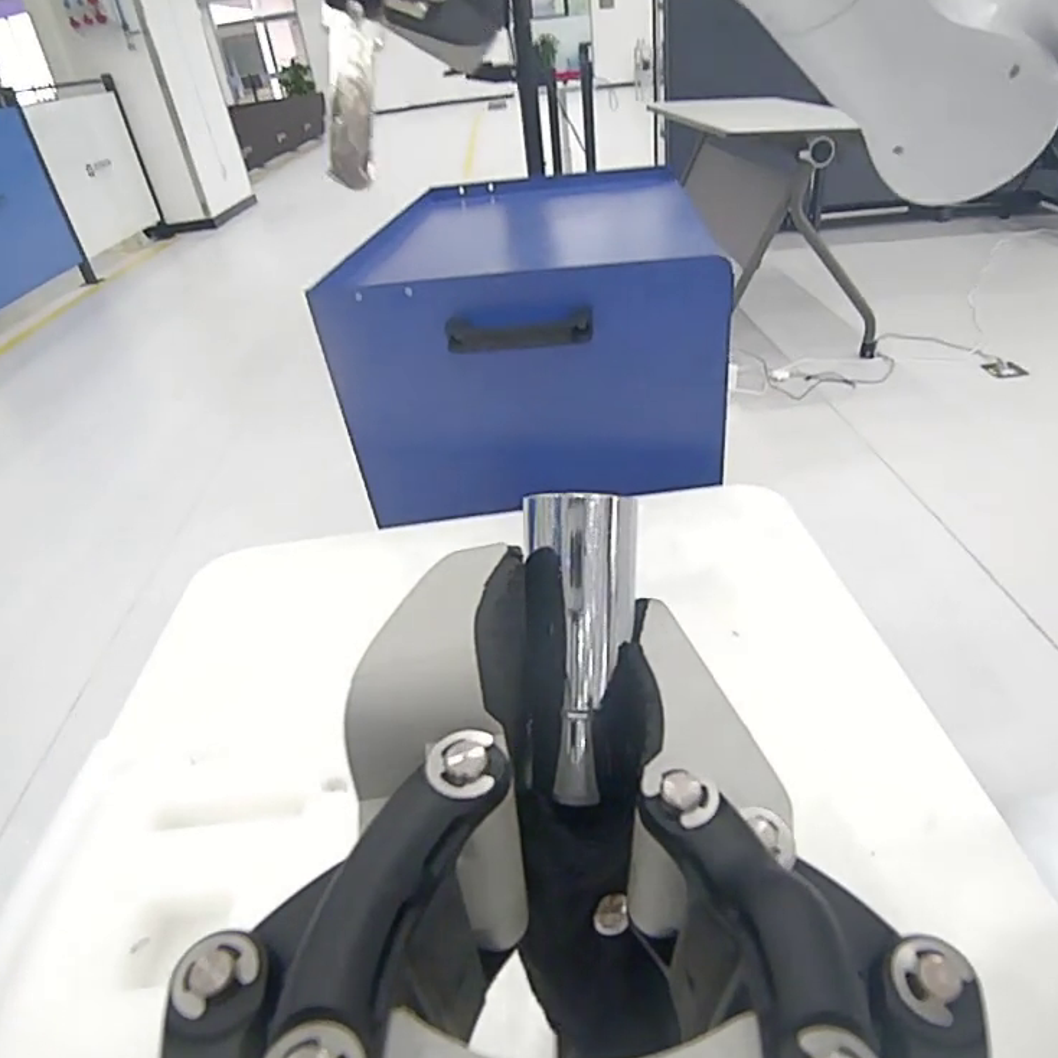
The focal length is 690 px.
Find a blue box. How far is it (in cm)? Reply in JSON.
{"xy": [522, 336], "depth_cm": 65.3}
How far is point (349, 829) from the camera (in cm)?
39.5
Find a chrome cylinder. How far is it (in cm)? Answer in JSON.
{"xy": [585, 531], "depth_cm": 12.1}
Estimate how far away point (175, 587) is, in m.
1.729
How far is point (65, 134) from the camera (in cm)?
418.6
